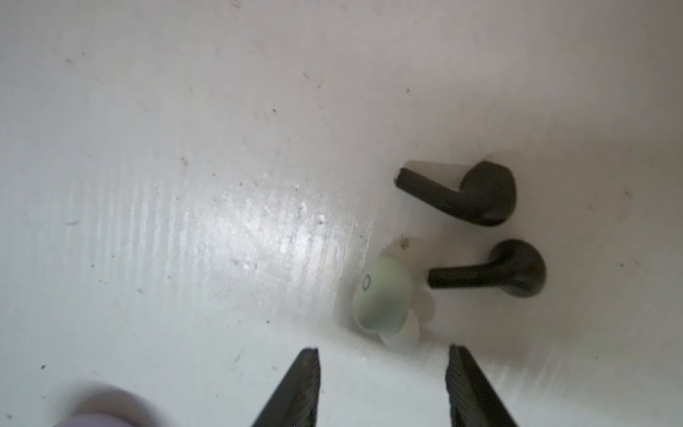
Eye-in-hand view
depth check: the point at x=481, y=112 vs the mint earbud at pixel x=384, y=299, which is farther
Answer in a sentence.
As for the point at x=481, y=112 and the mint earbud at pixel x=384, y=299, the farther away is the mint earbud at pixel x=384, y=299.
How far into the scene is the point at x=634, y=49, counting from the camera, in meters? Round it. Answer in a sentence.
From where the picture was taken, the point at x=634, y=49 is about 0.07 m away.
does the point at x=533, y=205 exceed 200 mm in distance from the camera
no
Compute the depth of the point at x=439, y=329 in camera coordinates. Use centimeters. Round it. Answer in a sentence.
The camera is separated from the point at x=439, y=329 by 11 cm.
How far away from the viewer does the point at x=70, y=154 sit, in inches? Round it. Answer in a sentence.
The point at x=70, y=154 lies at roughly 5 in from the camera.
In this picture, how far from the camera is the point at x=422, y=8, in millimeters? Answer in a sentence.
From the lens, the point at x=422, y=8 is about 82 mm away.
